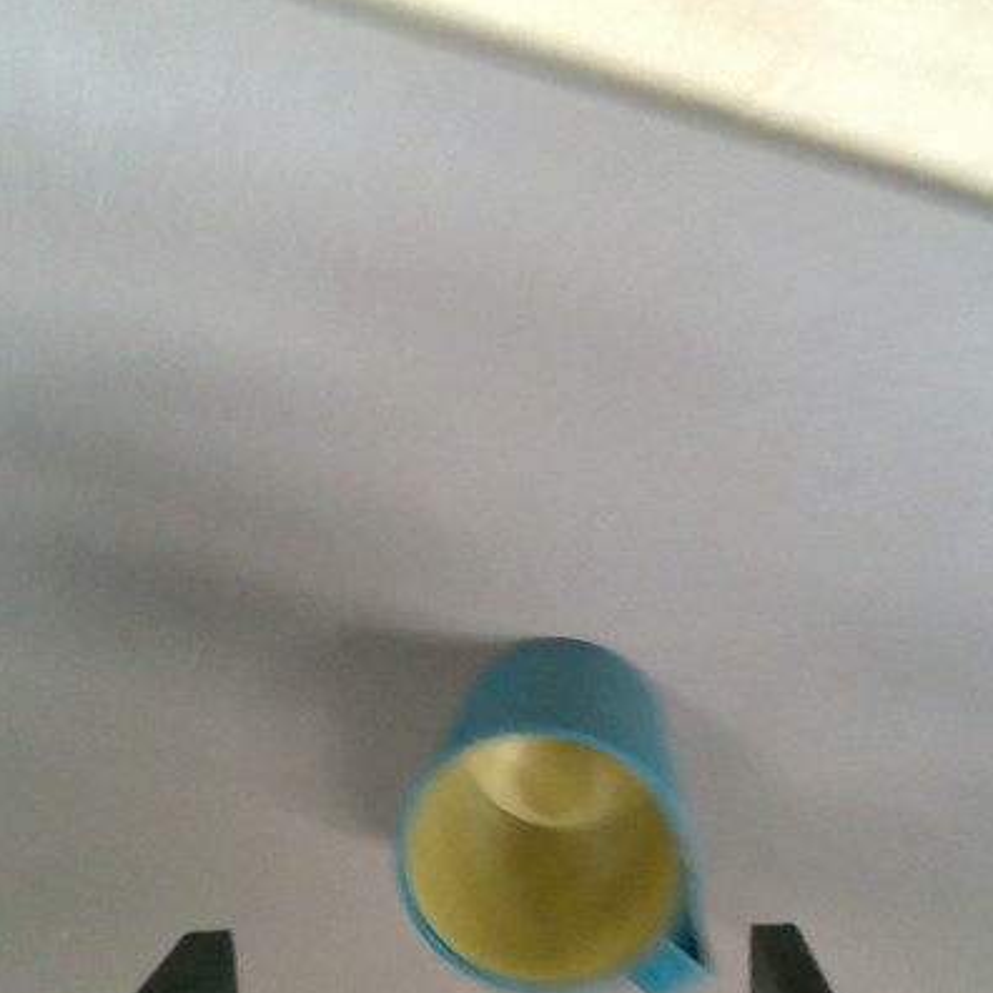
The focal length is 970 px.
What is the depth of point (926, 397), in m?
0.32
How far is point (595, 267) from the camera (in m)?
0.32
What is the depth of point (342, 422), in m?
0.33
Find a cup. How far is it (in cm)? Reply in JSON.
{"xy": [542, 848], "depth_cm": 35.0}
